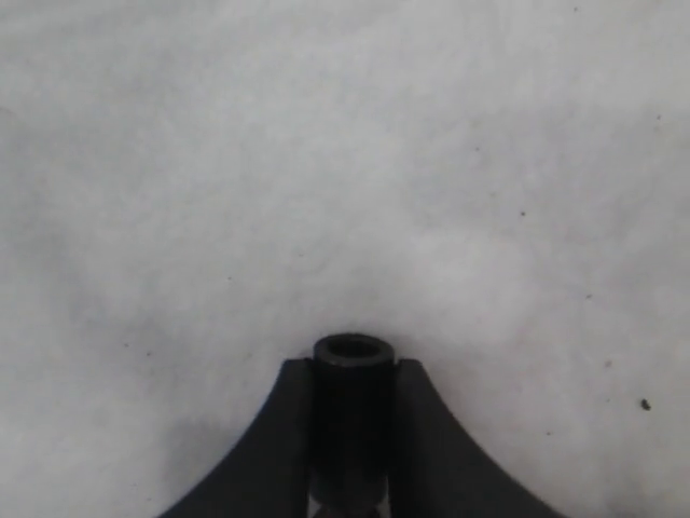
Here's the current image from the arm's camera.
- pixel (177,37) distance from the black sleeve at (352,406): 8 cm.
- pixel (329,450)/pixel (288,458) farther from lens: Pixel (329,450).
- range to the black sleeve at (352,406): 10 cm.
